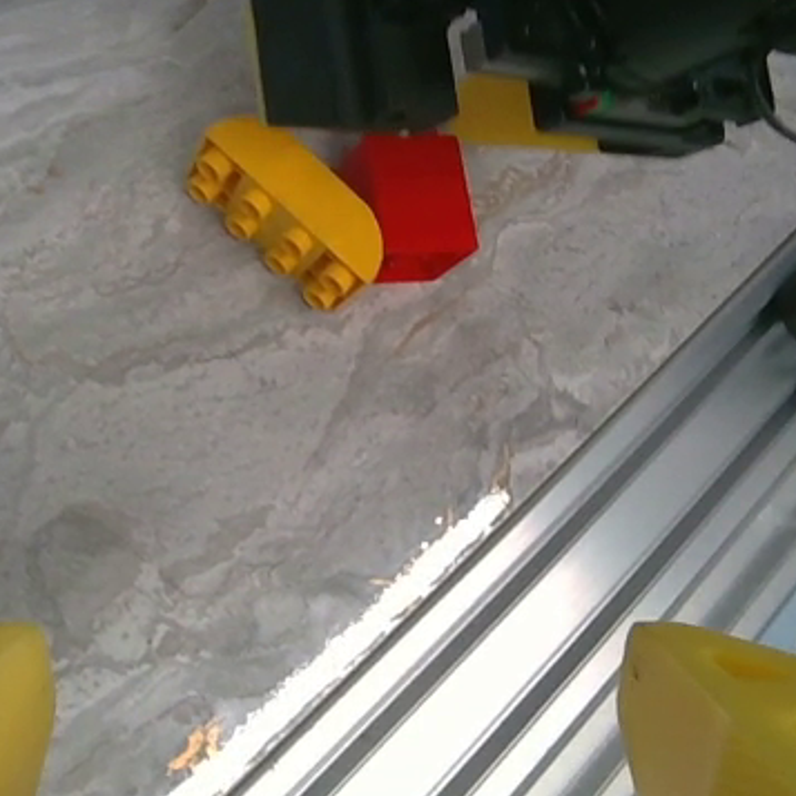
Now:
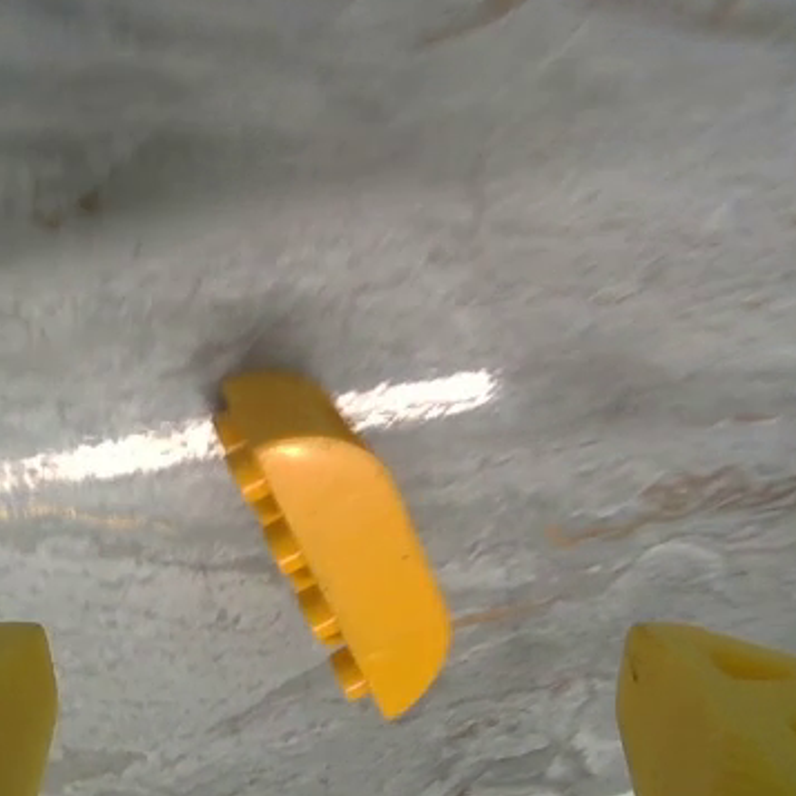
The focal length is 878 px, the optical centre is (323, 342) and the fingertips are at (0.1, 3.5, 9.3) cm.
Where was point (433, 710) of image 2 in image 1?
[442, 397]
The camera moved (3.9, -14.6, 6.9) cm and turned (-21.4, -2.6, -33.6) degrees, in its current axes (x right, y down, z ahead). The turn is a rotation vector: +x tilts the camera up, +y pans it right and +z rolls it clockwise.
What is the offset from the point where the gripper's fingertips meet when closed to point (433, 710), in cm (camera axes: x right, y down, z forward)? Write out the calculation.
In image 1: (442, 397)
Lens distortion: small
Without the rotation = (442, 397) rotated by (21.4, 2.6, 33.6) degrees = (530, 152)
Disparity in y = 152 - 710 = -558 px
Pixels from centre = 152 - 342 = -190 px
Depth = (focal length * move down - pixels from centre * move ahead) / disparity = (878 * (-14.6) - (-190) * 6.9) / (-558) = (-12818.8 - (-1311)) / (-558) = -11507.8 / (-558) = 20.6 cm
Right of the camera = (x - centre x) * depth / focal length = (433 - 323) * 20.6 / 878 = 2.6 cm
Down from the camera = (y - centre y) * depth / focal length = (710 - 342) * 20.6 / 878 = 8.6 cm
Offset = (right, down, depth) - fingertips = (2.6, 8.6, 20.6) - (0.1, 3.5, 9.3) = (2.5, 5.1, 11.3) cm
Is that point where the fingertips would close? no
